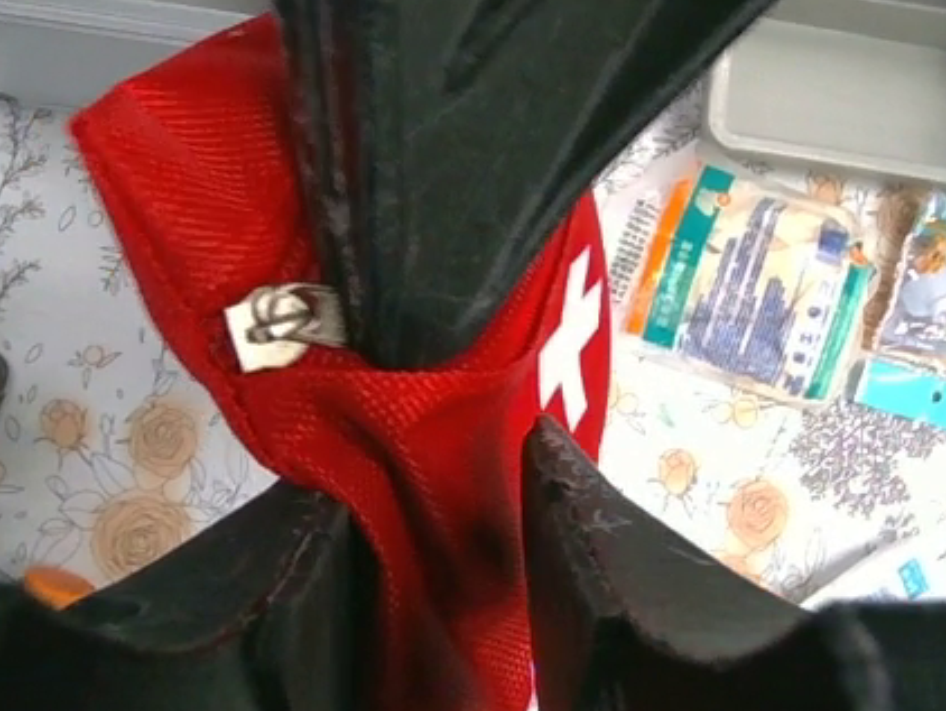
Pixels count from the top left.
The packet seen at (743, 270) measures 10.8 cm across.
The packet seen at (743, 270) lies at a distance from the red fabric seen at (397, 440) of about 33.4 cm.
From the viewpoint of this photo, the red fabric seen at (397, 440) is 10.8 cm away.
